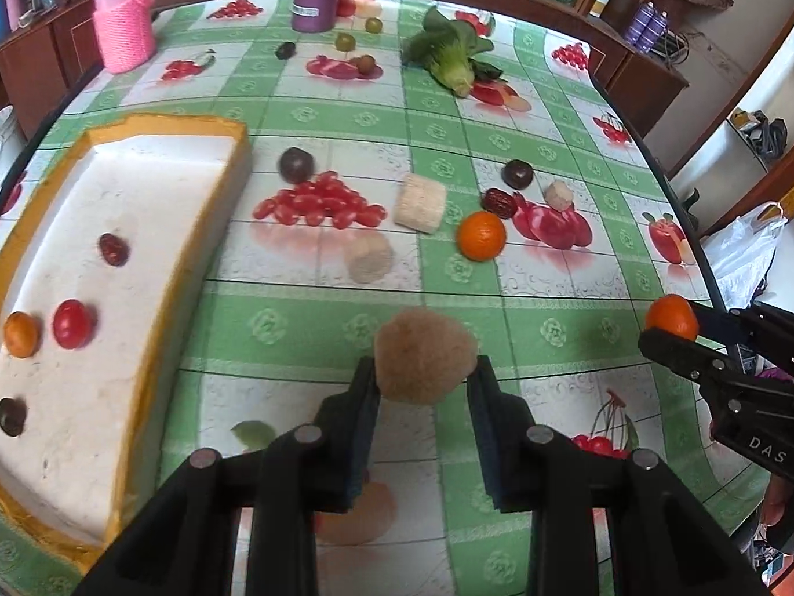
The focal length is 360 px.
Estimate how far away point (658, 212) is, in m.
0.366
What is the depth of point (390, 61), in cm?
37.8
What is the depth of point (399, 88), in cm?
34.7
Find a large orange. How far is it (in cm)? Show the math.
Position in the image: (480, 234)
Endpoints: (481, 211), (481, 261)
Size in pixels = 261 - 211 = 50 px
Physical size: about 3.4 cm
Distance = focal length * physical size / size in pixels = 360 * 3.4 / 50 = 24.5 cm
